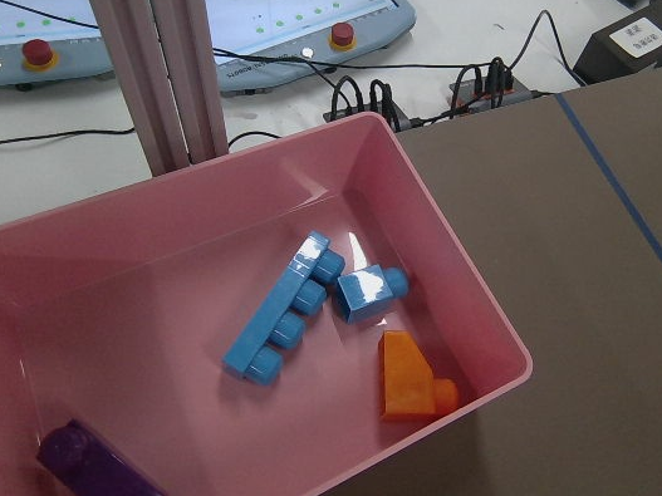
- What's the minimum gripper opening that fits around the small blue block @ x=364, y=291?
- Around 4.0cm.
- Give the 3D distance separating the orange block @ x=415, y=396 and the small blue block @ x=364, y=291.
- Around 9.0cm.
- What is the longest measurement of the small blue block @ x=364, y=291?
- Around 5.9cm.
